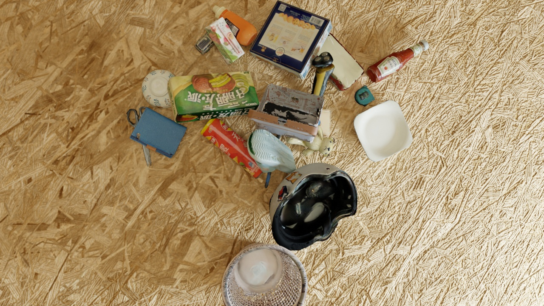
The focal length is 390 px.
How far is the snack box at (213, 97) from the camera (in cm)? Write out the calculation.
Opposite edges: (170, 101), (256, 91)
True size parallel to the image plane ~ 24.3 cm
Size in pixels = sqrt((256 - 170)**2 + (101 - 91)**2) = 87 px
Depth = focal length * true size / size in pixels = 390 * 24.3 / 87 = 108.9 cm
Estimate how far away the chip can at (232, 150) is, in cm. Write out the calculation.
Opposite edges: (205, 124), (262, 171)
True size parallel to the image plane ~ 21.7 cm
Size in pixels = sqrt((262 - 205)**2 + (171 - 124)**2) = 74 px
Depth = focal length * true size / size in pixels = 390 * 21.7 / 74 = 114.4 cm
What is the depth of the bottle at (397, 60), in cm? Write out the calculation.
Opposite edges: (369, 77), (428, 42)
True size parallel to the image plane ~ 21.3 cm
Size in pixels = sqrt((428 - 369)**2 + (77 - 42)**2) = 69 px
Depth = focal length * true size / size in pixels = 390 * 21.3 / 69 = 120.4 cm
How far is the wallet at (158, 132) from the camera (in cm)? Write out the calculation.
Opposite edges: (135, 124), (178, 146)
True size parallel to the image plane ~ 14.1 cm
Size in pixels = sqrt((178 - 135)**2 + (146 - 124)**2) = 48 px
Depth = focal length * true size / size in pixels = 390 * 14.1 / 48 = 114.6 cm
